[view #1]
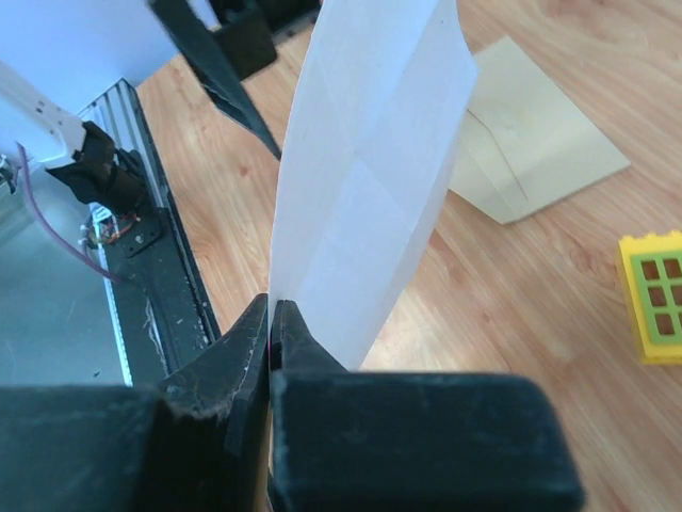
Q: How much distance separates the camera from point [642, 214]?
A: about 43.6 cm
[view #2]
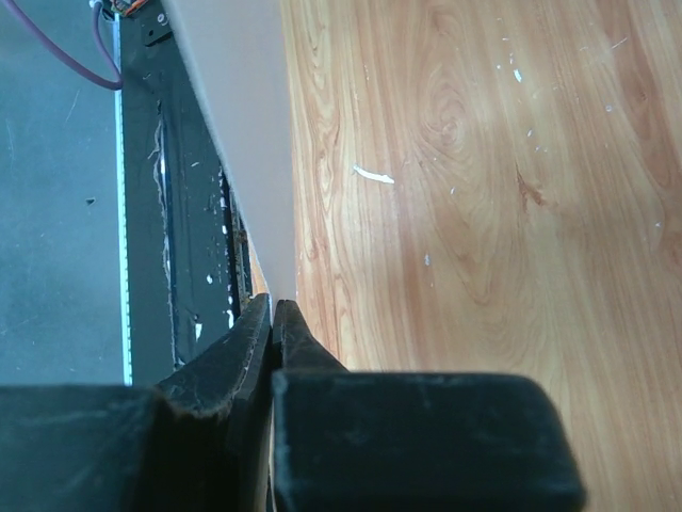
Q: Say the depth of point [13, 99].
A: about 54.2 cm
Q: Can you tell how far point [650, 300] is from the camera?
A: about 25.0 cm
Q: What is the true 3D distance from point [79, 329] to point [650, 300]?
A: about 46.3 cm
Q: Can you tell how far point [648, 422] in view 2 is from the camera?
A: about 24.4 cm
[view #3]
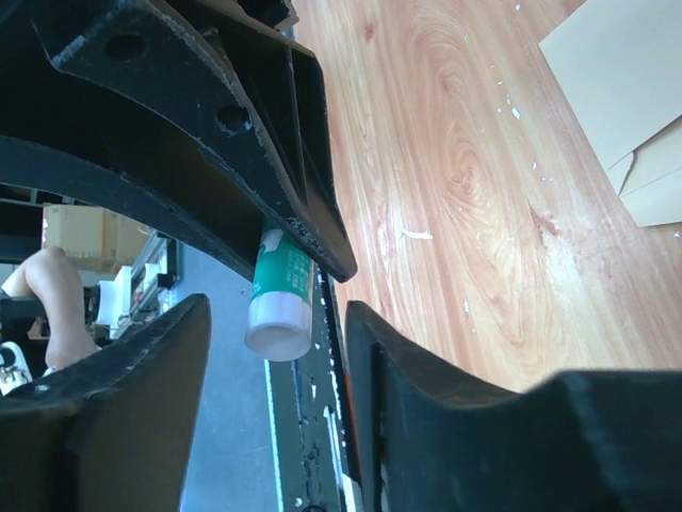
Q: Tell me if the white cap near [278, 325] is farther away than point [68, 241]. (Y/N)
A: N
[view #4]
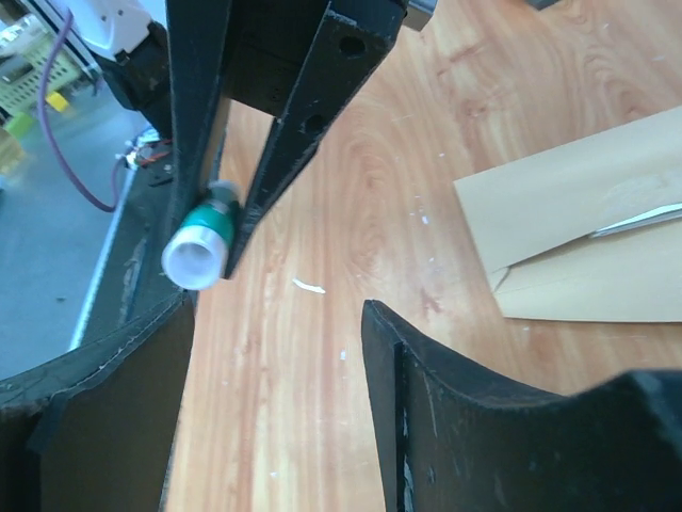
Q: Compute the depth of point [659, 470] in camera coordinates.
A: about 3.5 cm
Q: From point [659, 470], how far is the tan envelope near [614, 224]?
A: about 31.5 cm
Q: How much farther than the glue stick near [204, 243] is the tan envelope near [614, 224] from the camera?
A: about 16.1 cm
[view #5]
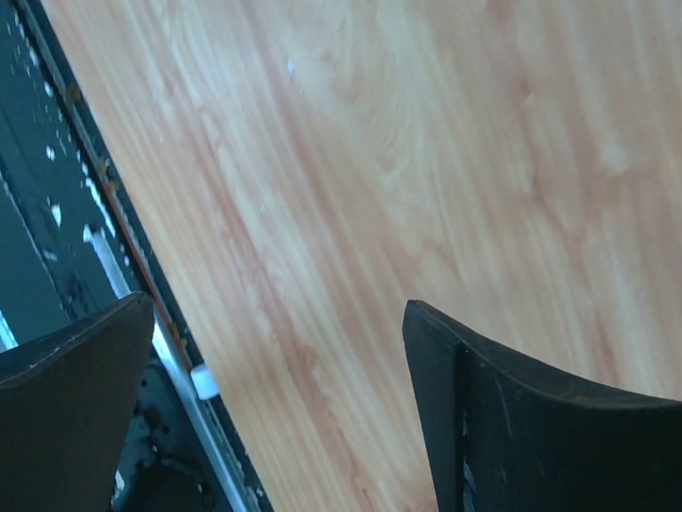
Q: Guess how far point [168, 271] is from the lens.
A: about 31.5 cm
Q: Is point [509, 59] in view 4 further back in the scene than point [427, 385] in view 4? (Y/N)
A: Y
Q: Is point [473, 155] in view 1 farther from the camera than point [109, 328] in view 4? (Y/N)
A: Y
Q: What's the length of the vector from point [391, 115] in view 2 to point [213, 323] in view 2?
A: about 21.2 cm
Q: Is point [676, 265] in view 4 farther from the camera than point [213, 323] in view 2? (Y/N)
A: N
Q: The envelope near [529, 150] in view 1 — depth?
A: about 49.4 cm
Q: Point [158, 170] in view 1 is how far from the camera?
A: about 70.1 cm
